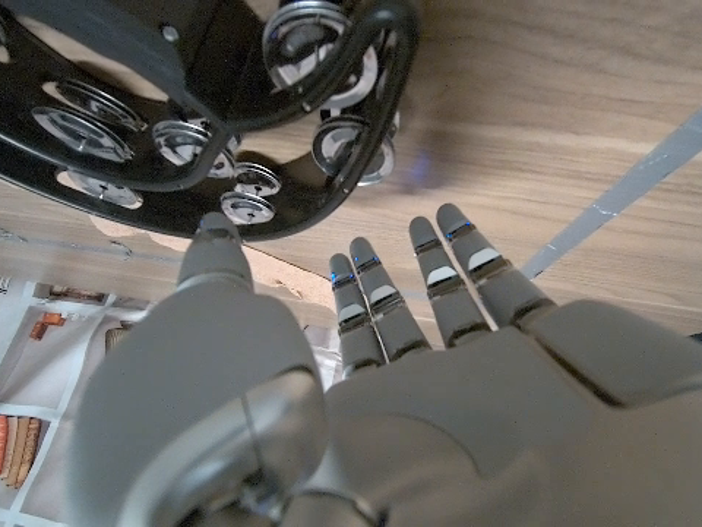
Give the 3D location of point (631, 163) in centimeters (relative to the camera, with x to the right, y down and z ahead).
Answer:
(13.8, -4.5, 16.0)

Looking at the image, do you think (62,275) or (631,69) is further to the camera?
(62,275)

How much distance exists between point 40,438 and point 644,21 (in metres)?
0.947

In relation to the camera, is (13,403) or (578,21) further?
(13,403)

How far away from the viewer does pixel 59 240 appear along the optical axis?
42.5 cm

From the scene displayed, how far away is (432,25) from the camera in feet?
0.396

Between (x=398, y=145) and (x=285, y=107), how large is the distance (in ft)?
0.280

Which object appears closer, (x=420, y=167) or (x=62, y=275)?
(x=420, y=167)

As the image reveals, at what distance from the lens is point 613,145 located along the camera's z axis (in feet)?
0.502

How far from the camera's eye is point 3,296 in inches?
28.61

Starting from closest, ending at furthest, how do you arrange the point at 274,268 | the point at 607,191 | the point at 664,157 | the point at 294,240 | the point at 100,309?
the point at 664,157 → the point at 607,191 → the point at 294,240 → the point at 274,268 → the point at 100,309

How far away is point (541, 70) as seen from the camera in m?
0.128

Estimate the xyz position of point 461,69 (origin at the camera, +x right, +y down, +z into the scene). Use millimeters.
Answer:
(45, -72, 133)

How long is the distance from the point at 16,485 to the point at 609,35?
968 millimetres

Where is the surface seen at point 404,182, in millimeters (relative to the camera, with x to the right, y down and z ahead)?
(33, -46, 202)

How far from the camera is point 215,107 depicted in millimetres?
110

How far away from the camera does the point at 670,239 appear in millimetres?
208

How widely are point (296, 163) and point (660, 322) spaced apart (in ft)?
1.296

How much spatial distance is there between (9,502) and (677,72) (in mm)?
993

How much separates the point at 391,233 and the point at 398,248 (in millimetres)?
25

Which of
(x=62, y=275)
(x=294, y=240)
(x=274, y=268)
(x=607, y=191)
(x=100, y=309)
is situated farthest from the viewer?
(x=100, y=309)

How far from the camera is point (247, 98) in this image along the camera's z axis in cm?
11.4

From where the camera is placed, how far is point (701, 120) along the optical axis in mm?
135
